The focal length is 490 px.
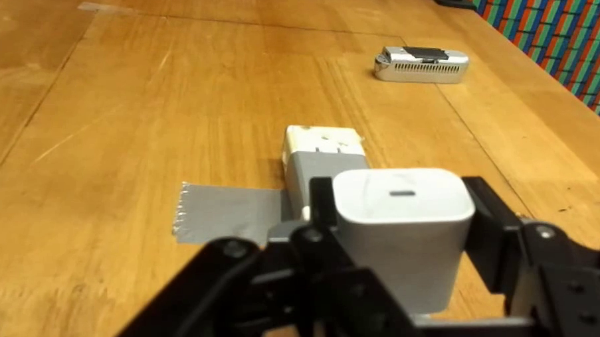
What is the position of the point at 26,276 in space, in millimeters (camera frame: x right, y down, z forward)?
(-117, 47, 214)

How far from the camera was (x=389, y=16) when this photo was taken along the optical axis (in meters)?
0.594

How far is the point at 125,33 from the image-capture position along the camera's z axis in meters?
0.445

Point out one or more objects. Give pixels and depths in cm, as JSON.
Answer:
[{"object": "small gray gadget", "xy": [420, 71], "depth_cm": 43.3}]

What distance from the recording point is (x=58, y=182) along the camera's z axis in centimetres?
26.7

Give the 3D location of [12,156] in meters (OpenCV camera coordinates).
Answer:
(-0.160, -0.006, 0.281)

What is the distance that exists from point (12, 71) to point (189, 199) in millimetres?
192

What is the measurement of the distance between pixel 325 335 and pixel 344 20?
1.643ft

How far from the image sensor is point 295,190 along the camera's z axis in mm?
257

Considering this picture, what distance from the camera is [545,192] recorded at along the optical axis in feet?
1.047

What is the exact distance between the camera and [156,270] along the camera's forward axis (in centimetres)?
22.5

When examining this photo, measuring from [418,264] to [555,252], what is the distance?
1.68 inches

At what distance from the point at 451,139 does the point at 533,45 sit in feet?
2.410

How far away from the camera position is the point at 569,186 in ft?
1.075

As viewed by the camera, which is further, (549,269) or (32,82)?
(32,82)

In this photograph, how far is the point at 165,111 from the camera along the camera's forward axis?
0.344 metres

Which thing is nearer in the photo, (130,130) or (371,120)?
(130,130)

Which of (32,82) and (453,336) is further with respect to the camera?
(32,82)
